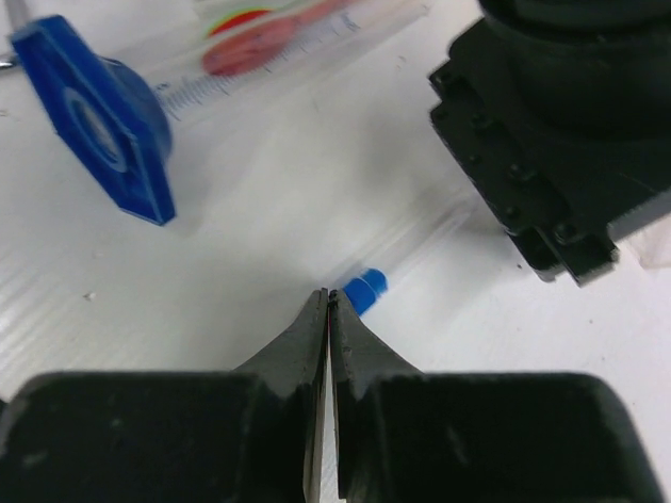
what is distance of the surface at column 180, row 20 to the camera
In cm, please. approx. 15 cm
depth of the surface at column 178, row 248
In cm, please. approx. 14 cm
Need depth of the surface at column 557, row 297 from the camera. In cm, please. approx. 21 cm
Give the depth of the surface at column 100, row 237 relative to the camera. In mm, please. approx. 126 mm
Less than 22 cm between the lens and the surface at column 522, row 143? yep
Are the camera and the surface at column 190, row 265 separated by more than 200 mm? nope
